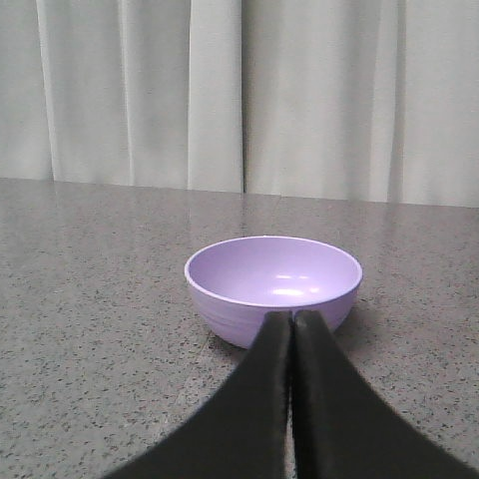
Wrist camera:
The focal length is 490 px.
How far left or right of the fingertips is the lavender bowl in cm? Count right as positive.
-4.0

